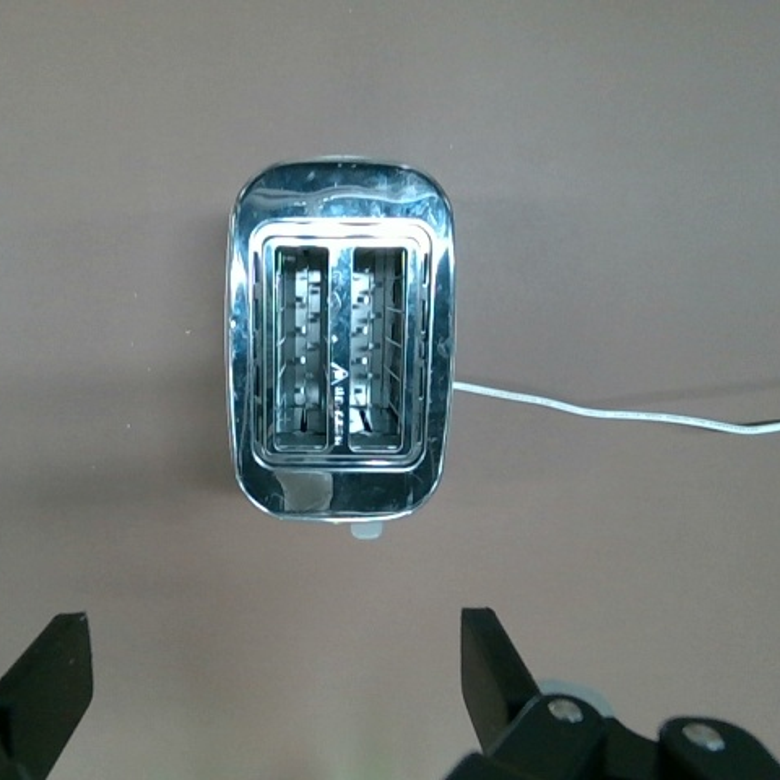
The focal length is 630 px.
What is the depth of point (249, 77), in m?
0.569
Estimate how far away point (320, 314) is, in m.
0.480
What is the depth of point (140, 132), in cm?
57.8
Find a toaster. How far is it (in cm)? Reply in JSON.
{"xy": [343, 379], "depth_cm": 43.2}
